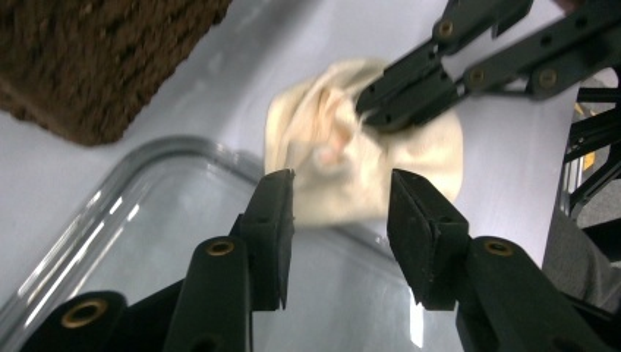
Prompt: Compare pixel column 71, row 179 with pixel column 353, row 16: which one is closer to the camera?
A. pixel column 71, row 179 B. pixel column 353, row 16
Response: A. pixel column 71, row 179

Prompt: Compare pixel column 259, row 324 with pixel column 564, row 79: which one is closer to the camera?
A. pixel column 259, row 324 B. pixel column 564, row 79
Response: B. pixel column 564, row 79

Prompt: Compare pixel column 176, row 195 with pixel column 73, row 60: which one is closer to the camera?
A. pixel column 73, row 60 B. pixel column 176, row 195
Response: A. pixel column 73, row 60

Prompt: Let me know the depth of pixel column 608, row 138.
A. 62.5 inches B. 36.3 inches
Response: B. 36.3 inches

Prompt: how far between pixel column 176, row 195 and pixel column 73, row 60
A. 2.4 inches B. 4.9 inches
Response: A. 2.4 inches

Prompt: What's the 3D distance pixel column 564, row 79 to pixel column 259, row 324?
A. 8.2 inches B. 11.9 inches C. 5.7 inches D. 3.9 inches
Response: C. 5.7 inches

